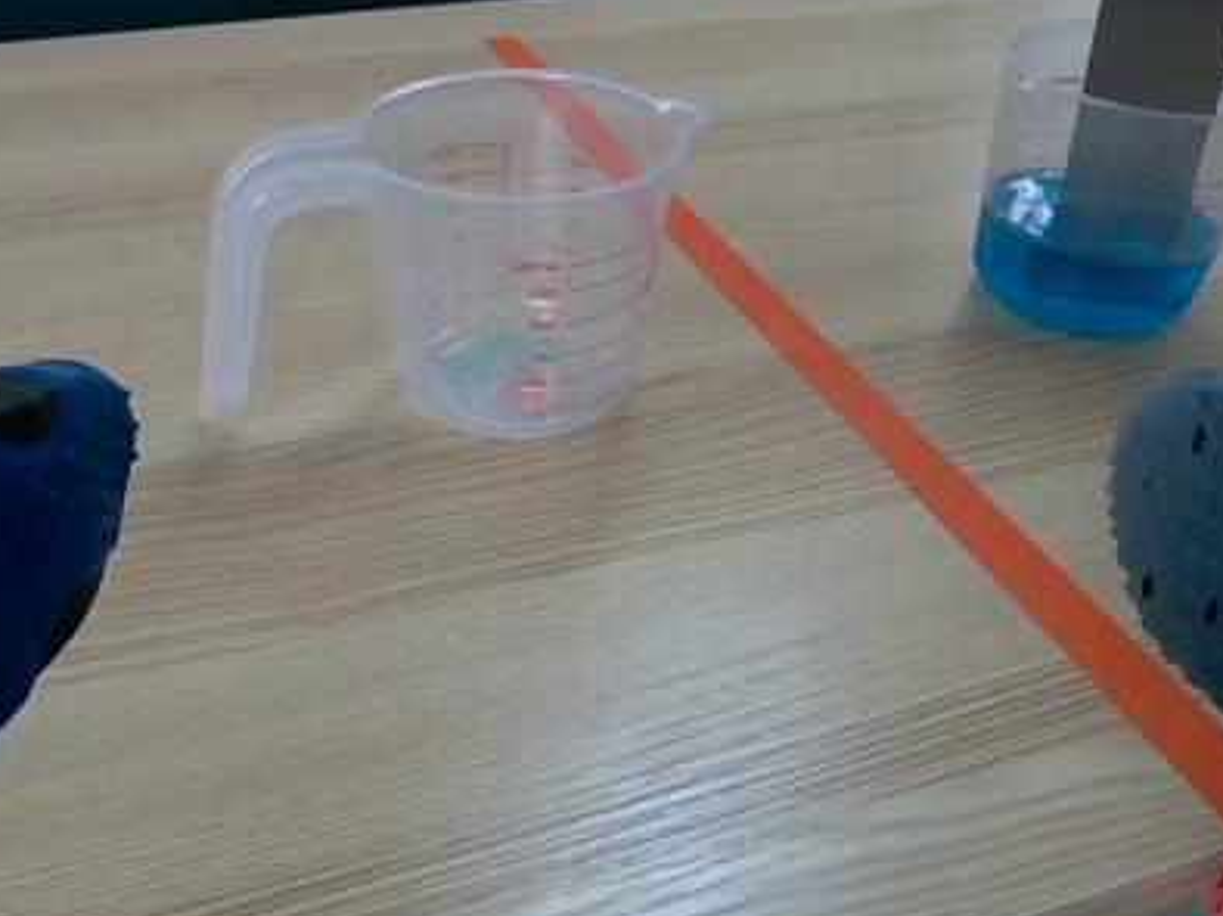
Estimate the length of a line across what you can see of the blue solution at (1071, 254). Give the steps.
Actual span ~ 7.3 cm
Opposite edges: (978, 229), (1197, 289)
Span in pixels = sqrt((1197 - 978)**2 + (289 - 229)**2) = 227 px
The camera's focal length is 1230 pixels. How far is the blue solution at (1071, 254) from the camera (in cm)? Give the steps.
Depth = focal length * actual span / span in pixels = 1230 * 7.3 / 227 = 39.6 cm
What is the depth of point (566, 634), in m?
0.300
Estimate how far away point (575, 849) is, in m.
0.251
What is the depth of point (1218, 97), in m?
0.387
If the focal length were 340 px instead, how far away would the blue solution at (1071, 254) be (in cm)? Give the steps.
Depth = focal length * actual span / span in pixels = 340 * 7.3 / 227 = 10.9 cm
